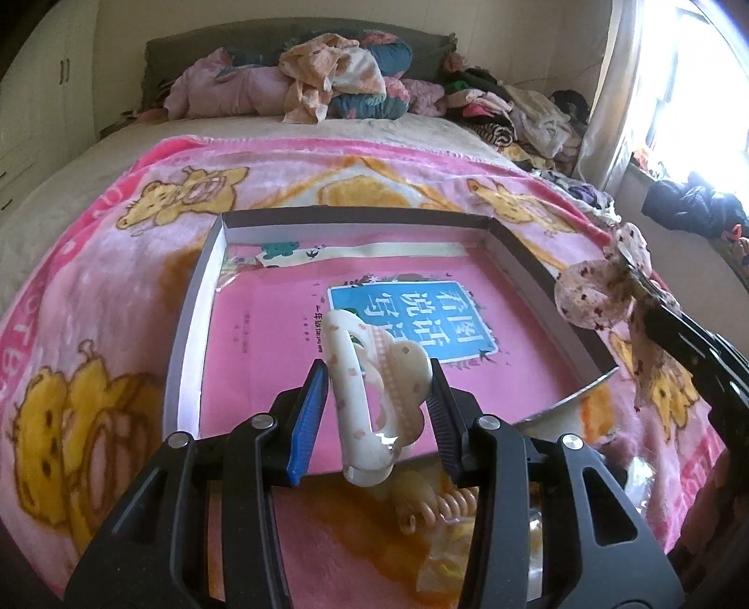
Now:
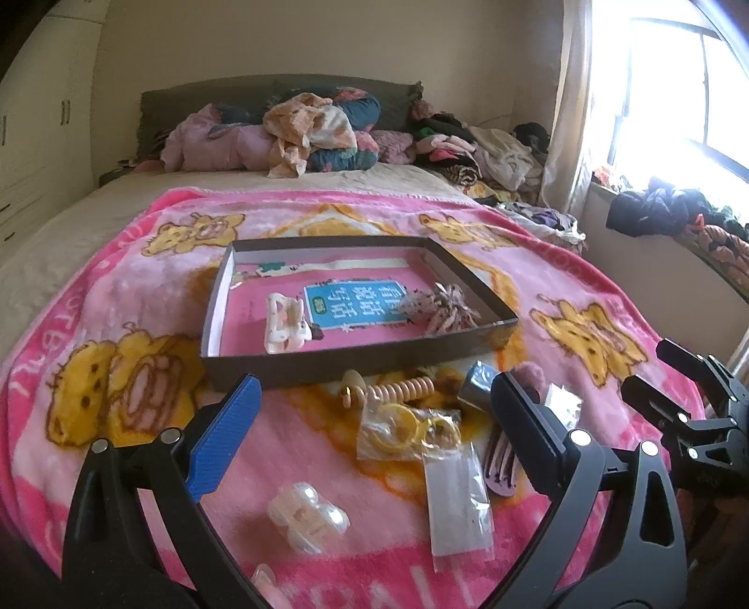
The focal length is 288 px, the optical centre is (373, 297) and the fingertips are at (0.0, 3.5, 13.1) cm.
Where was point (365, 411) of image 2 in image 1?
[435, 539]
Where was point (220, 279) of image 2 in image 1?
[202, 272]
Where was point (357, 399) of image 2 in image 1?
[423, 520]
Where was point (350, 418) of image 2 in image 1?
[409, 541]
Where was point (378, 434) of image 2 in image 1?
[449, 564]
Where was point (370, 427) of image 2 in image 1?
[439, 559]
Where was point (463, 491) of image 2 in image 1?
out of view
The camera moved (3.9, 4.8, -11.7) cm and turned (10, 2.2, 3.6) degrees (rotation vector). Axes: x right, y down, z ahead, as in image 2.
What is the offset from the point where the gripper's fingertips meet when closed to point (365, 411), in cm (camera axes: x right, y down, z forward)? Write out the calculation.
Same point in image 1: (435, 539)
Lens distortion: too large to triangulate
Estimated depth ≈ 19.5 cm
Right of the camera ≈ -0.5 cm
Down from the camera ≈ 8.1 cm
Offset = (right, down, depth) - fingertips = (-0.5, 8.1, 19.5) - (0.0, 3.5, 13.1) = (-0.5, 4.6, 6.4) cm
Between the fingers? no
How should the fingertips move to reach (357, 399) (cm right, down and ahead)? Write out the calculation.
Same point in image 1: (423, 520)
Lens distortion: too large to triangulate
Estimated depth ≈ 20.4 cm
Right of the camera ≈ -1.2 cm
Down from the camera ≈ 7.6 cm
Offset = (right, down, depth) - fingertips = (-1.2, 7.6, 20.4) - (0.0, 3.5, 13.1) = (-1.2, 4.1, 7.3) cm
Between the fingers? no
